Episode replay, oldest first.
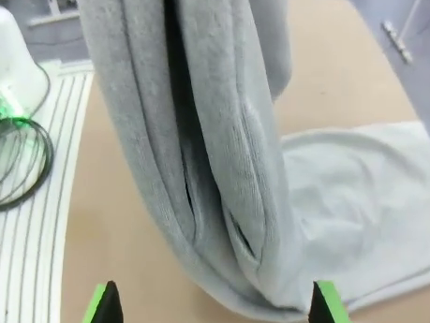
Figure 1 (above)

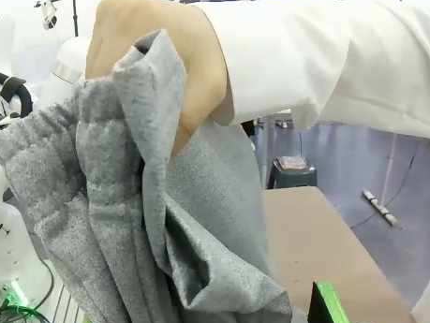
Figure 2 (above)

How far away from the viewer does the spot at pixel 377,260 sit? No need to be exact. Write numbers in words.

One hundred eighty-six centimetres

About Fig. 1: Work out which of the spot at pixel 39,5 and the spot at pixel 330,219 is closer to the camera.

The spot at pixel 330,219

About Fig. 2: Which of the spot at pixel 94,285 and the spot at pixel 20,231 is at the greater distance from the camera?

The spot at pixel 20,231

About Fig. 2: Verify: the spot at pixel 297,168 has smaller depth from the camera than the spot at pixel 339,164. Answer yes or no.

Yes

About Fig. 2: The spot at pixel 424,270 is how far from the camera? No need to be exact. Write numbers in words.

One hundred seventy-two centimetres

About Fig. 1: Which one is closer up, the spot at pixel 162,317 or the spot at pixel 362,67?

The spot at pixel 162,317

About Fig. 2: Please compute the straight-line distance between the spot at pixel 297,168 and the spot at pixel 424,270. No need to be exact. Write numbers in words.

One hundred five centimetres

